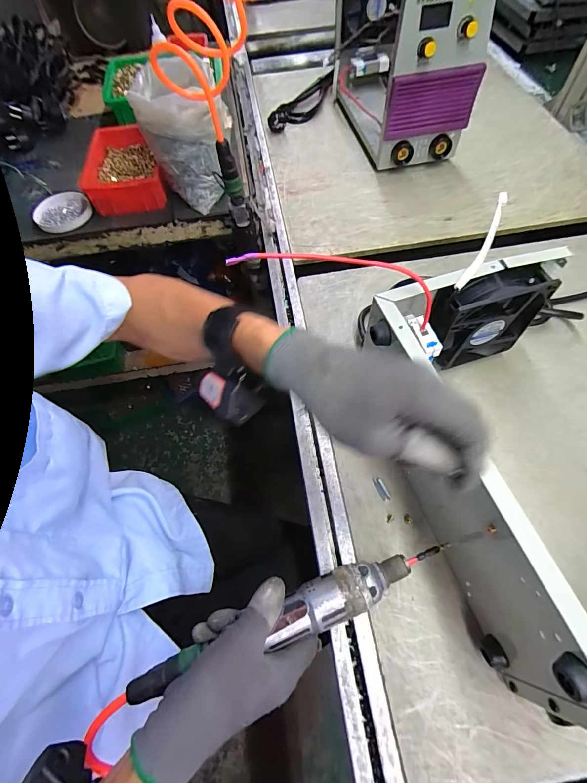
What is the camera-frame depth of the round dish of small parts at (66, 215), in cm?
67.3
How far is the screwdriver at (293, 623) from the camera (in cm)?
32.6
